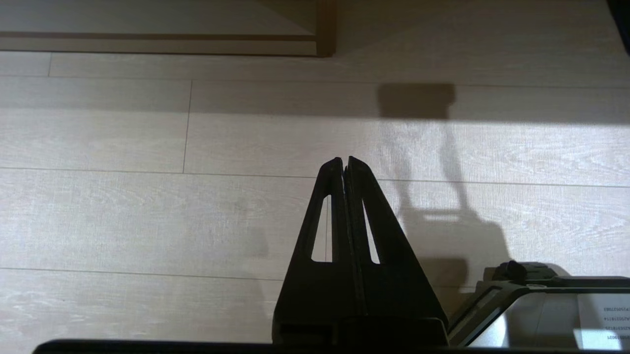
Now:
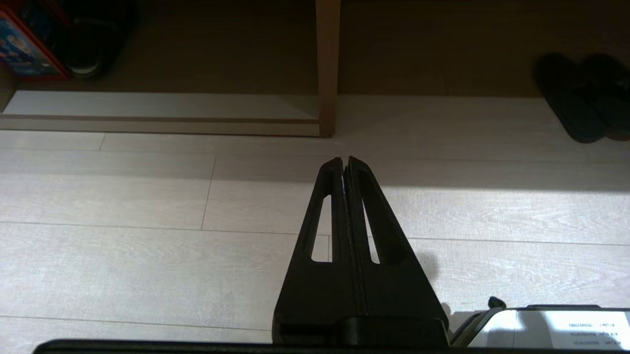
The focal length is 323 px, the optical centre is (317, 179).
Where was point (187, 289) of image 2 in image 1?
[175, 238]
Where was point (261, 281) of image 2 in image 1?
[254, 230]
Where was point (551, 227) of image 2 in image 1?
[581, 168]
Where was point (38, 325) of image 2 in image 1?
[22, 275]
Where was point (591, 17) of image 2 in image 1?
out of view
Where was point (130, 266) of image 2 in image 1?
[110, 214]
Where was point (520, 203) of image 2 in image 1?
[550, 140]
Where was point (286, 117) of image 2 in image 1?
[274, 33]
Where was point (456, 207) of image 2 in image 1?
[475, 144]
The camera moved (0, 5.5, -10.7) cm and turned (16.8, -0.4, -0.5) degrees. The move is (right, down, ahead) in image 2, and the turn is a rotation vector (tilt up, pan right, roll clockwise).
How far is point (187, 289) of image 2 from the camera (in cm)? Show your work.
Same point in image 1: (175, 238)
Lens distortion: small
Corrected for the turn = (175, 238) rotated by (-16.8, 0.4, 0.5) degrees = (162, 343)
Disparity in y = 343 - 289 = 54 px
Pixels from centre = 343 - 179 = 164 px
Depth = (focal length · move down - pixels from centre · move ahead) / disparity = (323 · 5.5 - 164 · (-10.7)) / 54 = (1776.5 - (-1754.8)) / 54 = 3531.3 / 54 = 65.4 cm
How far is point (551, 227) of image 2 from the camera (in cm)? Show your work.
Same point in image 1: (581, 168)
Lens distortion: small
Corrected for the turn = (581, 168) rotated by (-16.8, 0.4, 0.5) degrees = (594, 267)
Disparity in x = 594 - 551 = 43 px
Pixels from centre = 594 - 317 = 277 px
Depth = (focal length · move right - pixels from centre · move ahead) / disparity = (323 · 0 - 277 · (-10.7)) / 43 = (0 - (-2963.9)) / 43 = 2963.9 / 43 = 68.9 cm
